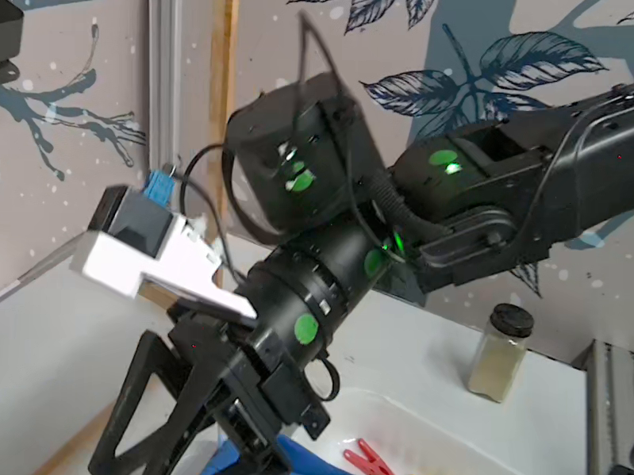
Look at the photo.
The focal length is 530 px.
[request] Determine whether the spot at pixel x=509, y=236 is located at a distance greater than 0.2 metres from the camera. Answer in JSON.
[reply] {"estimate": true}
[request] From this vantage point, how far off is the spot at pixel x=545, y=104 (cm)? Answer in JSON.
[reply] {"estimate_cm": 74.2}
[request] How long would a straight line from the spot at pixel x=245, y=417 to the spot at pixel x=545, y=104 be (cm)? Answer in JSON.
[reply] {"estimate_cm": 62.6}
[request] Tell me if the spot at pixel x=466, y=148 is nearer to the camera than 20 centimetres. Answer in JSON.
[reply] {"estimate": false}
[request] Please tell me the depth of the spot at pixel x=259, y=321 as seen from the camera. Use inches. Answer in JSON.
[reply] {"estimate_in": 10.5}
